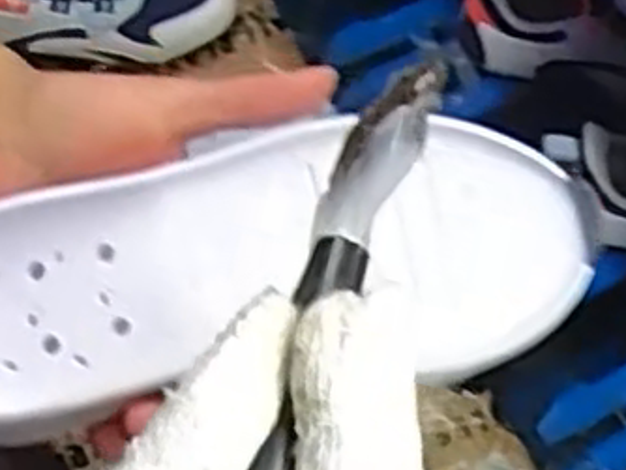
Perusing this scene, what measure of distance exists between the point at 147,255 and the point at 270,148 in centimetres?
5.4

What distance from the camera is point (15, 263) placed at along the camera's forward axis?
0.385m

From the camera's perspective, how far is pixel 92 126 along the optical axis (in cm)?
40.5

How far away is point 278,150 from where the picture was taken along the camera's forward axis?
0.395m

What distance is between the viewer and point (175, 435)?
0.872 ft

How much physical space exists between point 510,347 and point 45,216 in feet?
0.512

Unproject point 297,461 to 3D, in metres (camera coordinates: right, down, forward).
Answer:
(-0.004, 0.050, 0.263)

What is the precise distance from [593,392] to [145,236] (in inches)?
16.56

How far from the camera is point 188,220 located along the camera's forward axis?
0.390 meters

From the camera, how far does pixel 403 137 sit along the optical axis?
0.986 ft

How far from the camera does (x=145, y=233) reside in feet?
1.281

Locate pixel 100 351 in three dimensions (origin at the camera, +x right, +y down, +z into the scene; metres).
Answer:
(-0.069, 0.037, 0.380)

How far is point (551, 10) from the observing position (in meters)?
0.733

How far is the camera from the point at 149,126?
15.94 inches

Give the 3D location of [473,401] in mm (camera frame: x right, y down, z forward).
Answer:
(93, 97, 695)

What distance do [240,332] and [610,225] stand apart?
496 millimetres
